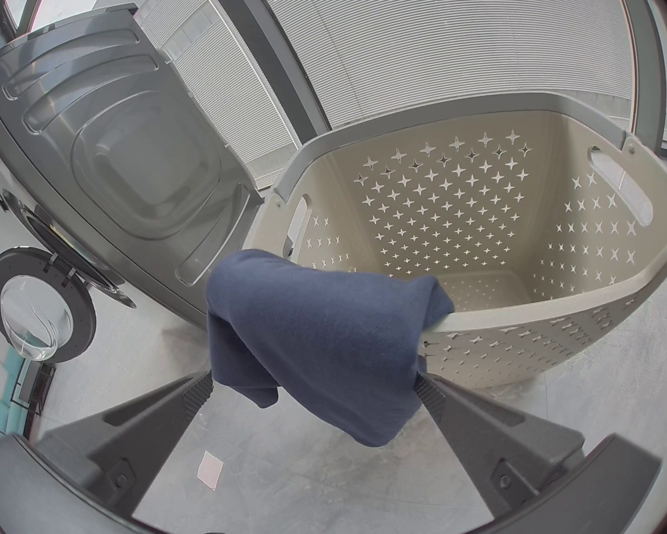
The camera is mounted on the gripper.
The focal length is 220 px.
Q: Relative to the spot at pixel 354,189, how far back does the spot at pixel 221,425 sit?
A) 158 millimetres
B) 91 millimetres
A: B
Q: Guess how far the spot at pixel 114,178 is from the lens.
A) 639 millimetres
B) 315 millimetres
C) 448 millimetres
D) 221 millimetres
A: D
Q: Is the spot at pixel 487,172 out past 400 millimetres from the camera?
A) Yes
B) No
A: B
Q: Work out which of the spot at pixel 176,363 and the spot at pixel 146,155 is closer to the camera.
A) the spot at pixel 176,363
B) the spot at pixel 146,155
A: B
